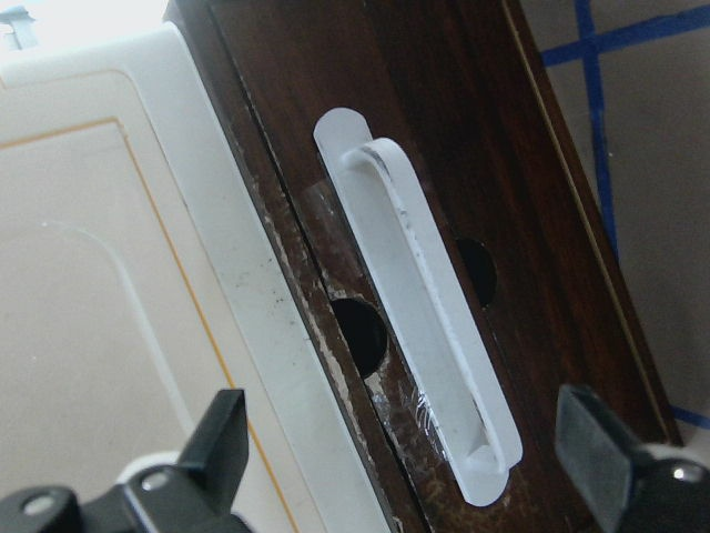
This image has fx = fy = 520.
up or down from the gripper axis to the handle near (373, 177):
Up.
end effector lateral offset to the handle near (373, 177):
9 mm to the left.
